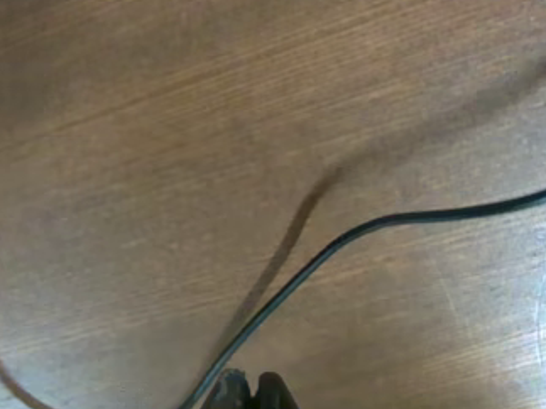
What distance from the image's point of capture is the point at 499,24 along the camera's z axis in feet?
0.762

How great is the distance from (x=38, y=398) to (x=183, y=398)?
81 mm

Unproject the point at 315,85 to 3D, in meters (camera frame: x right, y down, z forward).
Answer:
(0.019, -0.053, 0.246)

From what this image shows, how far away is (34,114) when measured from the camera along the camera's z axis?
0.265 meters

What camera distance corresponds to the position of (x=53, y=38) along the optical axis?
0.845 ft

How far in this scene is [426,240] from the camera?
251mm

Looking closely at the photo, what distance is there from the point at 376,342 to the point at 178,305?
0.097 metres

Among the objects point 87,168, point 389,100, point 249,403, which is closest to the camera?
point 249,403

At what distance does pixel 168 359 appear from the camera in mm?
277

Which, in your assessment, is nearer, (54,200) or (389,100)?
(389,100)

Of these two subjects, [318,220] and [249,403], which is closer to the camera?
[249,403]

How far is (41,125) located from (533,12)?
0.229 meters

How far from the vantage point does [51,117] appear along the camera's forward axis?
26.4 centimetres

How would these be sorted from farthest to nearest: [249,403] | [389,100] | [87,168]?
1. [87,168]
2. [389,100]
3. [249,403]

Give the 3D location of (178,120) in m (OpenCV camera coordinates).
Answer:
(-0.045, -0.039, 0.256)

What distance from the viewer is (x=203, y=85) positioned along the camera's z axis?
252mm

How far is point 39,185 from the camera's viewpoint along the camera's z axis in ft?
0.888

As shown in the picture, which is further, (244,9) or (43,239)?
(43,239)

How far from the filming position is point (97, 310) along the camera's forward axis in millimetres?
277

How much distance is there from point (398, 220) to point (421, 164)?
0.089ft

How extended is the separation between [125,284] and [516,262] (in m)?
0.184

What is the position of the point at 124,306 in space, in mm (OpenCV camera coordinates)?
(-75, 52, 275)

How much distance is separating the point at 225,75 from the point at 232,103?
1.3 cm
